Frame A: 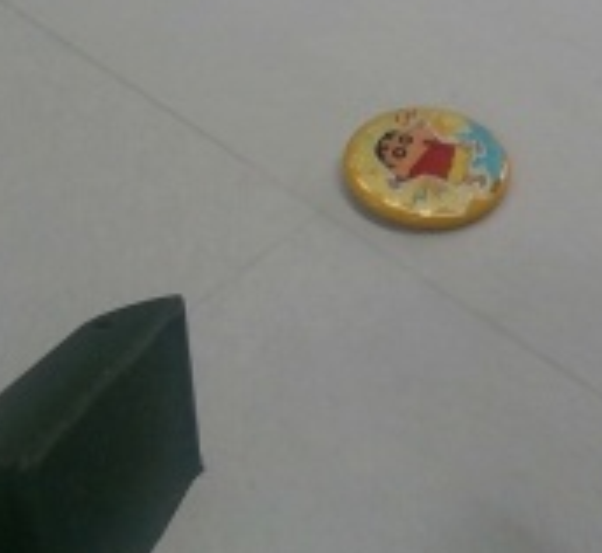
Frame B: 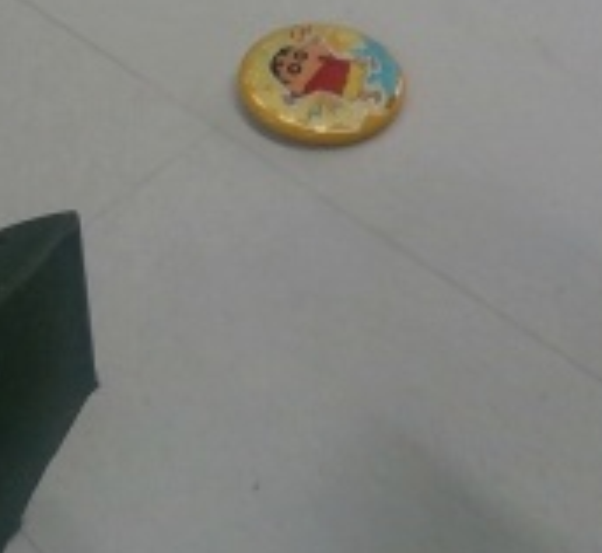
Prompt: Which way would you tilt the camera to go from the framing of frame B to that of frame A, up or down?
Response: Up

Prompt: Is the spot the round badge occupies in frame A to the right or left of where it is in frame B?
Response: Right

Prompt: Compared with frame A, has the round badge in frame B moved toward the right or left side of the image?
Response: Left

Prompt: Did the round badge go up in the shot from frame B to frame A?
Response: No

